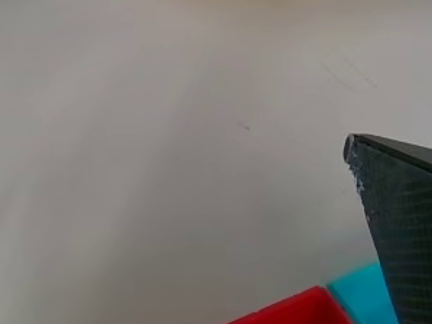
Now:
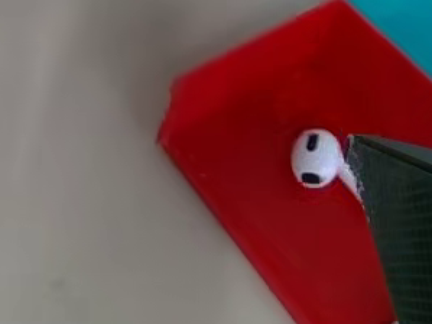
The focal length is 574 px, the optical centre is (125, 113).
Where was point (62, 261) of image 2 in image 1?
out of view
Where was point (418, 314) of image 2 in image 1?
on the gripper
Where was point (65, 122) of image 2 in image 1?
out of view
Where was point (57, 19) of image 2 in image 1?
[16, 252]
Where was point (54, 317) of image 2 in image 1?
out of view
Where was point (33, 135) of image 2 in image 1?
out of view
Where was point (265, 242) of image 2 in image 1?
out of view
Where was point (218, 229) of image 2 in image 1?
out of view
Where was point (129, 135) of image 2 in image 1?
out of view
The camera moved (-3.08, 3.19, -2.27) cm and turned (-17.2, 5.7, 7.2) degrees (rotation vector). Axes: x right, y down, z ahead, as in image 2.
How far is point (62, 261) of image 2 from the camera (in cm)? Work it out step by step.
Same point in image 1: out of view, so can't triangulate
Depth by eye ≈ 18.3 cm
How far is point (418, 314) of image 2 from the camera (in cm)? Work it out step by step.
Same point in image 1: it moves with the camera, so can't triangulate
Depth by eye ≈ 8.0 cm
